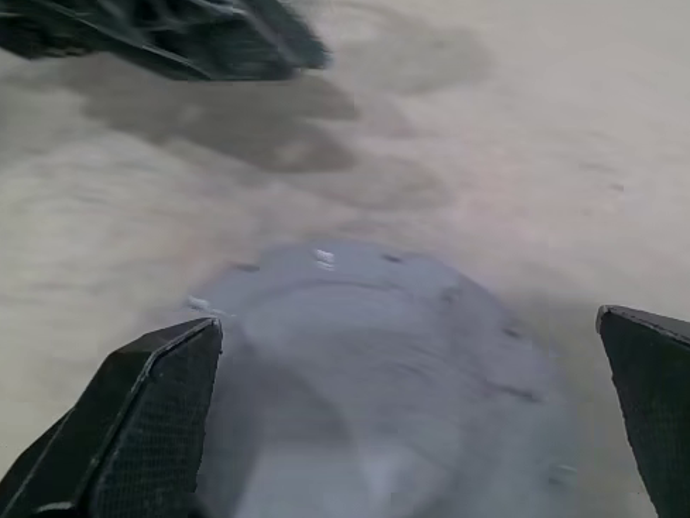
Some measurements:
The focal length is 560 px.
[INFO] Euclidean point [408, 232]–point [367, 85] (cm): 7.7
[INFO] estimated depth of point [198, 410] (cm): 8.8
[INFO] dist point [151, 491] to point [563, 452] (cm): 6.5
